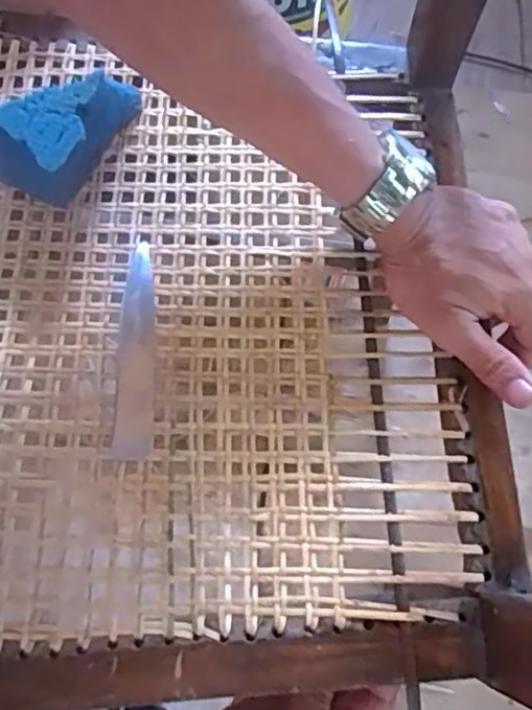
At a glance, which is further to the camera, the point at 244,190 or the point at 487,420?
the point at 244,190

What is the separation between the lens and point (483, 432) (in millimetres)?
391

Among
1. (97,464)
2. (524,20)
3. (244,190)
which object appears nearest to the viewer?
(97,464)

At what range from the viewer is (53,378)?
0.404 meters

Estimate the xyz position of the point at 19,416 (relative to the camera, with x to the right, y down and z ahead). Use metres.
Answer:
(-0.147, 0.036, 0.397)

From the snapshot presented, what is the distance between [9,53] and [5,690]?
426 mm

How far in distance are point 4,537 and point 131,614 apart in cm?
8.3

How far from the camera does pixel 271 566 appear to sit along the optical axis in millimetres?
368

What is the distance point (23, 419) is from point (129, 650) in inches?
5.64

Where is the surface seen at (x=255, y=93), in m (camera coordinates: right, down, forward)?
(-0.006, -0.141, 0.348)

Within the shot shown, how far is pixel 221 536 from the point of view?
0.373 meters

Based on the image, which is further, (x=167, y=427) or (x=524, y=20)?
(x=524, y=20)

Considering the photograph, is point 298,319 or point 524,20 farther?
point 524,20

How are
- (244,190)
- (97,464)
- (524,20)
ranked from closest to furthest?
(97,464) → (244,190) → (524,20)

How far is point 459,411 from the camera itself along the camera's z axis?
395mm

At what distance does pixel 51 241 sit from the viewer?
1.428ft

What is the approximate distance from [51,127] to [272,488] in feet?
0.851

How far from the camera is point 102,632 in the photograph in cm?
35.9

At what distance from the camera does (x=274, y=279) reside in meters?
0.424

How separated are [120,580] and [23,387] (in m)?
0.129

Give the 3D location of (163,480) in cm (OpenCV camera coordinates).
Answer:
(-5.9, 7.2, 38.4)

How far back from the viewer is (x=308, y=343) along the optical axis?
409 mm
